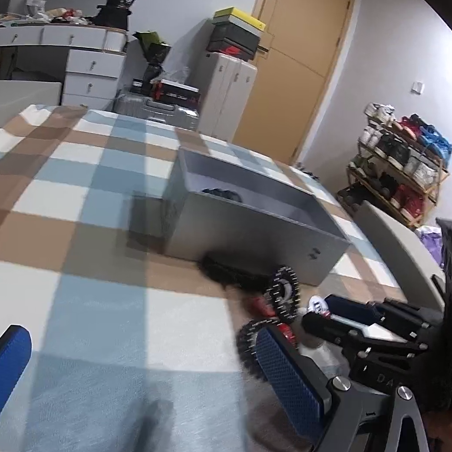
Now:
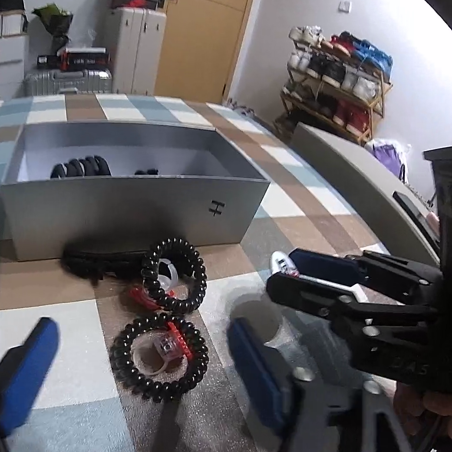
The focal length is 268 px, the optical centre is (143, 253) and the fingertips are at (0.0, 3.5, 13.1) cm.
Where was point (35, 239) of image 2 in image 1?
[188, 242]
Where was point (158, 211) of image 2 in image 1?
[272, 246]
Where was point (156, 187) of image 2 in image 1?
[283, 227]
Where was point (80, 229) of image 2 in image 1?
[224, 243]
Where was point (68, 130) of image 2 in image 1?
[208, 163]
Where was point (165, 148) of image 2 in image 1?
[273, 199]
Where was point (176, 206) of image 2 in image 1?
[286, 246]
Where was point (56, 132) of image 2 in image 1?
[199, 161]
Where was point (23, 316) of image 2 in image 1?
[169, 297]
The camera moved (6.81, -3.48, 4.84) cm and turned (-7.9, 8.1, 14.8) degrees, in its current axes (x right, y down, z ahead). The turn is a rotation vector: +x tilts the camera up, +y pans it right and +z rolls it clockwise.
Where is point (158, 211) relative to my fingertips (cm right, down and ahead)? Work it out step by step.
In image 1: (272, 246)
Lens distortion: too large to triangulate
Depth by eye ≈ 17.2 cm
Right of the camera = (x - centre x) * depth / focal length = (158 - 143) * 17.2 / 268 = 1.0 cm
Down from the camera = (y - centre y) * depth / focal length = (211 - 253) * 17.2 / 268 = -2.7 cm
From the fingertips = (right, down, depth) - fingertips = (1.0, -2.7, 17.2) - (0.0, 3.5, 13.1) = (1.0, -6.2, 4.1) cm
Would closing now pinch that exact spot? no
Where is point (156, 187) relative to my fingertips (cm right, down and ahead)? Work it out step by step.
In image 1: (283, 227)
Lens distortion: too large to triangulate
Depth by eye ≈ 15.6 cm
Right of the camera = (x - centre x) * depth / focal length = (156 - 143) * 15.6 / 268 = 0.8 cm
Down from the camera = (y - centre y) * depth / focal length = (187 - 253) * 15.6 / 268 = -3.8 cm
From the fingertips = (right, down, depth) - fingertips = (0.8, -3.8, 15.6) - (0.0, 3.5, 13.1) = (0.8, -7.3, 2.5) cm
Would closing now pinch that exact spot? no
